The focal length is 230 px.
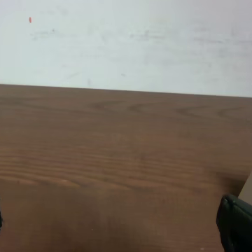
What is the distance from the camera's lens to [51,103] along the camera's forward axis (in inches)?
20.56

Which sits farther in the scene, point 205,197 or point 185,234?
point 205,197

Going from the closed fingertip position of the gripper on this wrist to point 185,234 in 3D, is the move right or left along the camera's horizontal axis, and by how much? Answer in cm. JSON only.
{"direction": "right", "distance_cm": 8.0}

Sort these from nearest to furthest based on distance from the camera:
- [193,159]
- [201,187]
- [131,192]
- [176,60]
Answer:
[131,192] < [201,187] < [193,159] < [176,60]

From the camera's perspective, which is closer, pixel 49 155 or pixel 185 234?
pixel 185 234

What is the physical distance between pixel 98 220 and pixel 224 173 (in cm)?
21.8

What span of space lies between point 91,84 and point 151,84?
162 millimetres

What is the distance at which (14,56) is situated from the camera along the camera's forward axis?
560mm

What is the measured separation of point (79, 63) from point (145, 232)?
44.4cm

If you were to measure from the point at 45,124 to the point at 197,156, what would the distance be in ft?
0.956

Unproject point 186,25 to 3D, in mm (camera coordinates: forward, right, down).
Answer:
(544, 140, -235)

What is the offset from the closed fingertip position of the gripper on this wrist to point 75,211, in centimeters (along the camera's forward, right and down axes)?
(18.9, -5.5, 7.4)

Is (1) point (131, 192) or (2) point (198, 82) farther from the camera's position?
(2) point (198, 82)

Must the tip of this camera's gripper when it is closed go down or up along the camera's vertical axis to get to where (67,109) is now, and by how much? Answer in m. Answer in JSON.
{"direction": "up", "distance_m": 0.071}

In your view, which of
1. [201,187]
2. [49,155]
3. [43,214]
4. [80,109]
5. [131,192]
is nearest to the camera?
[43,214]

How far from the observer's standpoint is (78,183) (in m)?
0.325

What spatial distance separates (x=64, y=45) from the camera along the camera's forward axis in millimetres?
553

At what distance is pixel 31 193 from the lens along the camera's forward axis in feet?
0.983

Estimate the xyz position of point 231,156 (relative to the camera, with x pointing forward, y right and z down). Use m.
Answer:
(0.413, 0.183, 0.053)

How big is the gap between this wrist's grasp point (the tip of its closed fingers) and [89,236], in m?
0.191

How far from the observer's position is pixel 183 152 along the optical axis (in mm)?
410

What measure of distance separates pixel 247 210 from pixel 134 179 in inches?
10.60

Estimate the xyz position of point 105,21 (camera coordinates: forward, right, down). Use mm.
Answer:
(529, -49, -244)

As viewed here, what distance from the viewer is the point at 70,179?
0.329m

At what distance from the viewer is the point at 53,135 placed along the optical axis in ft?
1.375

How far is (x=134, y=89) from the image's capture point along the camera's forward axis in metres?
0.623

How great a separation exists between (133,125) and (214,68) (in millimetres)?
287
